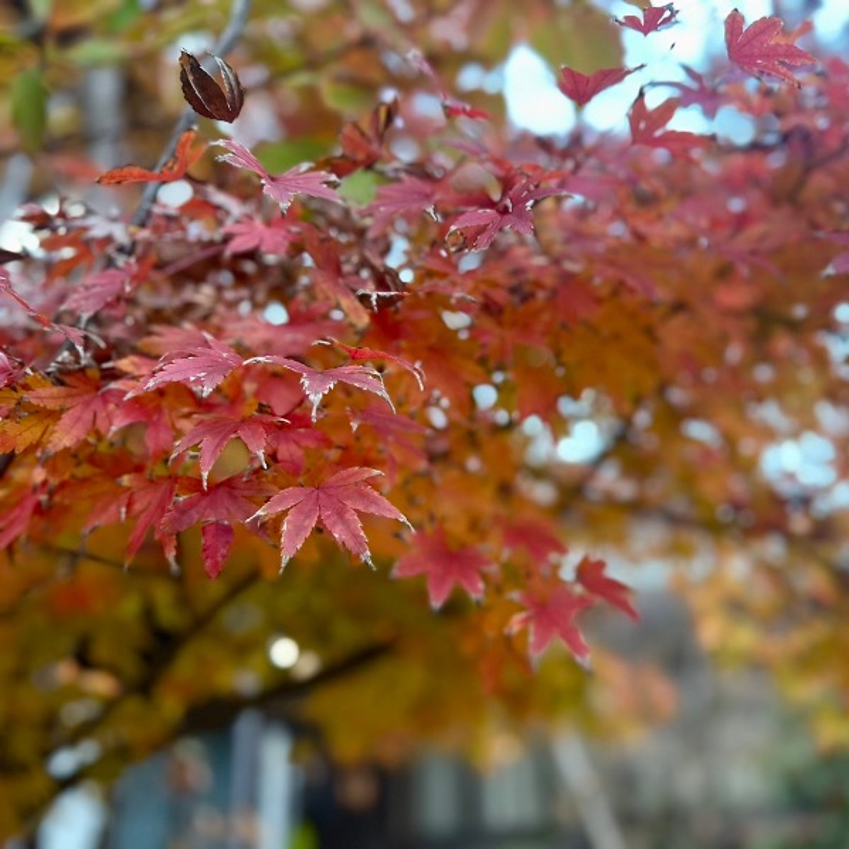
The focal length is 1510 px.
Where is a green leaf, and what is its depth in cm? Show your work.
Pixel: (30, 108)
Opposite edges: (29, 68), (31, 150)
Span in pixels = √((31 - 29)² + (150 - 68)²) = 82 px
Actual span ≈ 5.3 cm
Depth = focal length × actual span / span in pixels = 1510 × 5.3 / 82 = 97.6 cm
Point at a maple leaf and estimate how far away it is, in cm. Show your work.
Pixel: (330, 512)
Opposite edges: (250, 520), (393, 505)
Span in pixels = √((393 - 250)² + (520 - 505)²) = 144 px
Actual span ≈ 6.2 cm
Depth = focal length × actual span / span in pixels = 1510 × 6.2 / 144 = 65.0 cm
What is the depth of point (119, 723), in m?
1.216
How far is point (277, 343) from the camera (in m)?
0.741
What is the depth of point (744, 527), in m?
1.318
